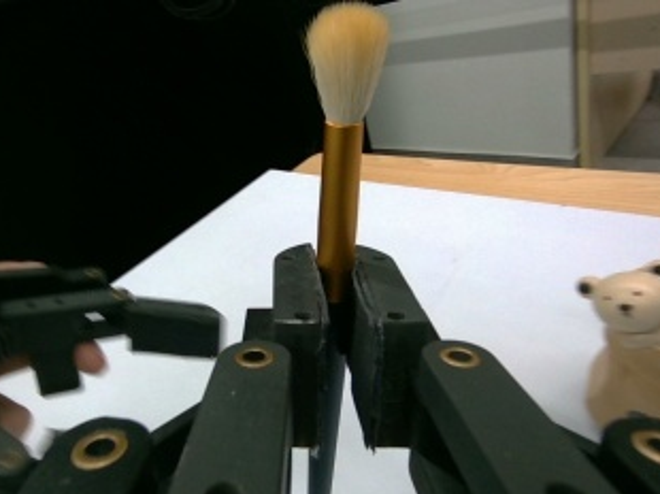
| camera depth of the makeup brush seen at x=345, y=41 | 7.9 cm |
| the gold ferrule max extent | 3.7 cm |
| camera depth of the gold ferrule | 8.8 cm |
